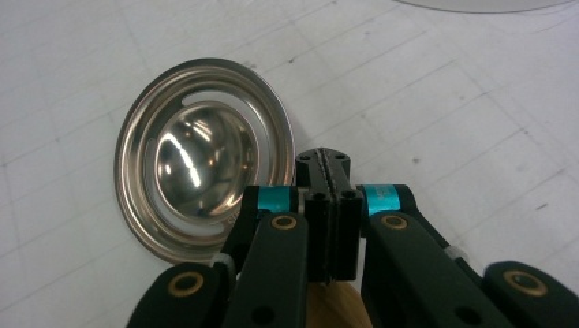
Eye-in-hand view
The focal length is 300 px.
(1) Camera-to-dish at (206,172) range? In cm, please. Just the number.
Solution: 10.3
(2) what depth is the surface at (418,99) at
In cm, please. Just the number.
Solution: 12.2
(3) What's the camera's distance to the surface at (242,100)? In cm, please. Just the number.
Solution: 11.7
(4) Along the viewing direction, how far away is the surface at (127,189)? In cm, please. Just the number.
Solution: 10.1
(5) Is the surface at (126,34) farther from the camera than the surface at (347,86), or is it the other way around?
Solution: surface at (126,34)
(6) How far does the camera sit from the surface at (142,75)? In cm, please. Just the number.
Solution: 13.8
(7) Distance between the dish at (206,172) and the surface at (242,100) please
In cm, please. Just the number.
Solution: 3.3
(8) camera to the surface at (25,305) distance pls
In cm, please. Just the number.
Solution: 10.6
